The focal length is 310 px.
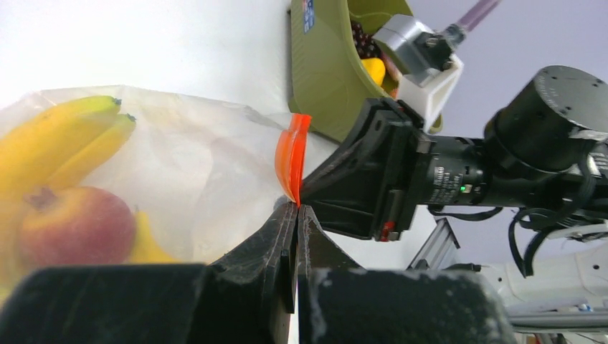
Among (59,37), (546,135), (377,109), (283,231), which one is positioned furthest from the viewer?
(59,37)

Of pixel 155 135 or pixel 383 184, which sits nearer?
pixel 383 184

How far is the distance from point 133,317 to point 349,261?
2.36 inches

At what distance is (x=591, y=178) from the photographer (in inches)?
8.62

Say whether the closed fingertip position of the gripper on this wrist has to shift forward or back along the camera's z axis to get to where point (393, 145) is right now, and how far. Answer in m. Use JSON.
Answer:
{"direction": "forward", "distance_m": 0.062}

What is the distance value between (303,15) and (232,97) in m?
0.220

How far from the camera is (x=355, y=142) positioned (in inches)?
9.80

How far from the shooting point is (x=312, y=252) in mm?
88

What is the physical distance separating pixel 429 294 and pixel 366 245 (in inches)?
22.56

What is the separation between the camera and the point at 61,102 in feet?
1.030

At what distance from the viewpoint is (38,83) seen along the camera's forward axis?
1.009ft

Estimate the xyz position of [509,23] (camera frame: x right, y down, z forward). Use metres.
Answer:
(0.439, -0.332, 0.671)

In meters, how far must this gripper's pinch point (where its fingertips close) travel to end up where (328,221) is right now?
0.108

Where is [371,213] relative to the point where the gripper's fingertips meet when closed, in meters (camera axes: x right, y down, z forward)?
(0.054, 0.014, 0.094)

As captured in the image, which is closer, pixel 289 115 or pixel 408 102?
pixel 408 102

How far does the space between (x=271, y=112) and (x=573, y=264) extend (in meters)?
0.521

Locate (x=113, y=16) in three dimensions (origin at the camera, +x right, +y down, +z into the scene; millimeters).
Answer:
(-245, -201, 388)

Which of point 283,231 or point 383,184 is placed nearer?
point 283,231

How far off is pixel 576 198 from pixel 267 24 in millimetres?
565

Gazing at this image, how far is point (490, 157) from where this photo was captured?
23.6cm

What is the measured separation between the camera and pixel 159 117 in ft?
1.224

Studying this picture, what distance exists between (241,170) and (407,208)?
21.5 cm

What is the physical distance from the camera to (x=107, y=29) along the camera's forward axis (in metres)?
0.376

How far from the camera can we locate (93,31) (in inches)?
14.32

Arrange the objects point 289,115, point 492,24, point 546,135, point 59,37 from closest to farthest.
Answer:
point 546,135, point 59,37, point 289,115, point 492,24

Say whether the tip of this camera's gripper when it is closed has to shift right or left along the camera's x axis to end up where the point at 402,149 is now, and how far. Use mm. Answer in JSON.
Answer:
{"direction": "right", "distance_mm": 70}

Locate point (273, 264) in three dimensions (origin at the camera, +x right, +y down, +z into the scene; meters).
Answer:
(-0.009, 0.023, 0.079)
